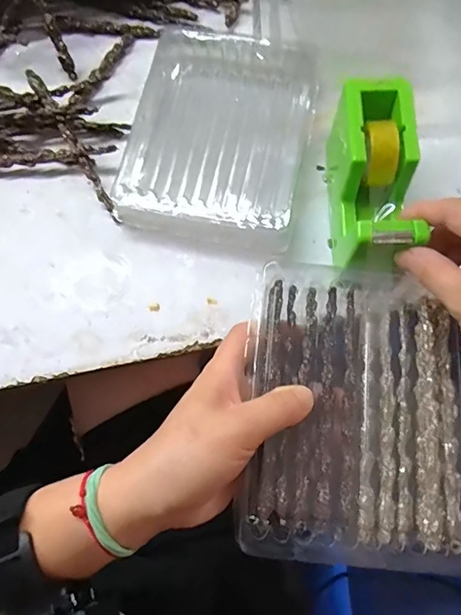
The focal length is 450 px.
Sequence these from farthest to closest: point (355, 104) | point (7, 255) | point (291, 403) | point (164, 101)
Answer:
point (164, 101) > point (7, 255) > point (355, 104) > point (291, 403)

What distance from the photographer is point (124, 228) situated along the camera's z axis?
1.229 ft

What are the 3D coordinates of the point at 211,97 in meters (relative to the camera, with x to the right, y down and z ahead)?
(-0.017, -0.190, 0.410)

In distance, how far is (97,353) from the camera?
0.344 m

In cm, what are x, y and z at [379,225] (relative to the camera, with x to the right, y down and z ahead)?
(9.9, -5.5, 29.5)

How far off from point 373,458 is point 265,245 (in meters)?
0.178

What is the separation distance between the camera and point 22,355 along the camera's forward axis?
347 millimetres

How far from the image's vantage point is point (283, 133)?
1.286 feet

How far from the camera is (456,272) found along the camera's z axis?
26.0 centimetres

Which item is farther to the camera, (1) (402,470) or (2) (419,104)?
(2) (419,104)

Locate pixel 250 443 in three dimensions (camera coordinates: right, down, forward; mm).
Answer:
(11, 76, 248)

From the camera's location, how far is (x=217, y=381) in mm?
277

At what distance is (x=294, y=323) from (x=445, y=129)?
0.779ft

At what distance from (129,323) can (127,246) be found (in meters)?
0.066

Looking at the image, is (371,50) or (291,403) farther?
(371,50)

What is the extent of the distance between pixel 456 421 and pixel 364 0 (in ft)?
1.279

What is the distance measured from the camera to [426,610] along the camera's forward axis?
86.7cm

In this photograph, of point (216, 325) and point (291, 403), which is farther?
point (216, 325)

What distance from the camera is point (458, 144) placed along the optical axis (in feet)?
1.271

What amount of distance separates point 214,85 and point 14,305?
259 millimetres

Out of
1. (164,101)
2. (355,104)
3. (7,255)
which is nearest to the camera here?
(355,104)

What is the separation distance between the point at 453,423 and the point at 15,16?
0.494 meters

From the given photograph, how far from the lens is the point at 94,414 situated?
475 millimetres
